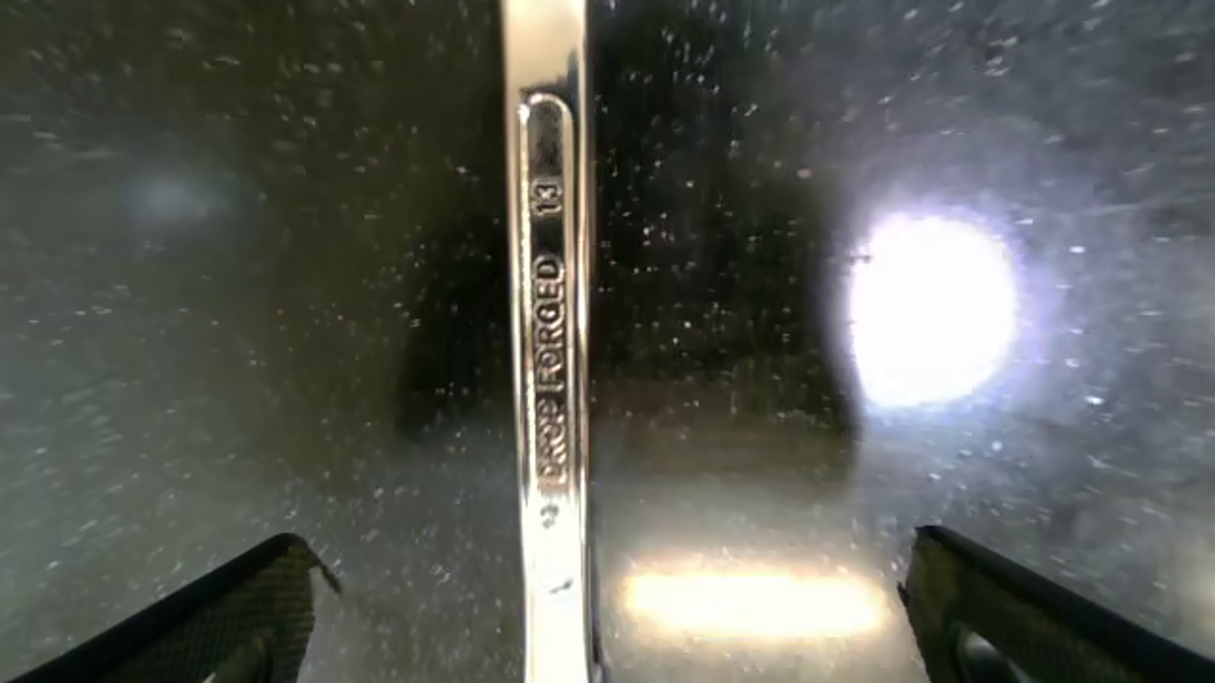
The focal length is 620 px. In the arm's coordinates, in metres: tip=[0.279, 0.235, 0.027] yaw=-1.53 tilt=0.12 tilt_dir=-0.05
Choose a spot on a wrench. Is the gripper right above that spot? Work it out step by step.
Wrench: pixel (551, 325)
Going straight down, the gripper lands at: (602, 486)
Error right in the picture ≈ -0.009 m
Error up in the picture ≈ 0.032 m
Picture right, in the arm's axes = (cos(yaw), sin(yaw)) = (cos(-1.53), sin(-1.53)) = (0.041, -0.999)
Picture up, in the arm's axes = (-sin(yaw), cos(yaw)) = (0.999, 0.041)
Move = error right × picture right + error up × picture up = -0.009 × (0.041, -0.999) + 0.032 × (0.999, 0.041) = (0.032, 0.010) m
New position = tip + move = (0.279, 0.235) + (0.032, 0.010) = (0.311, 0.245) m
Length of the move = √(0.032² + 0.010²) = 0.034 m
Lined up (within 0.02 m)? 0.034 ≥ 0.02, so no
